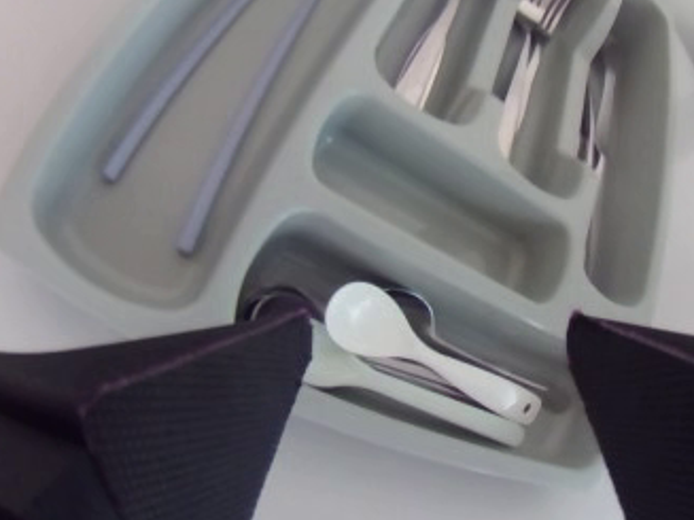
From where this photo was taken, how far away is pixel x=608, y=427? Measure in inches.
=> Its depth is about 3.2 inches.
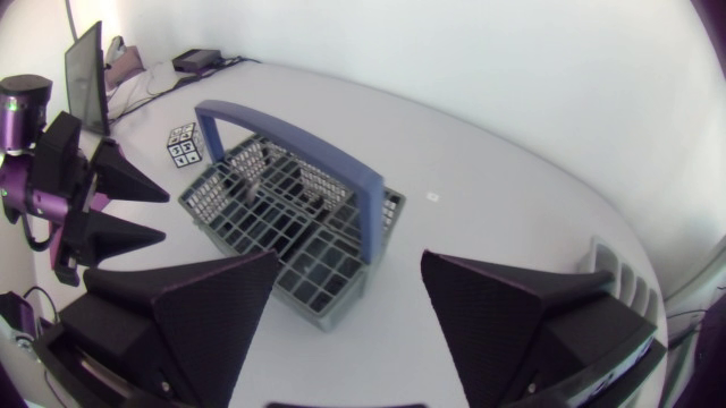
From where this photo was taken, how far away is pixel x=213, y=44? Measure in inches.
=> Its depth is about 33.5 inches.
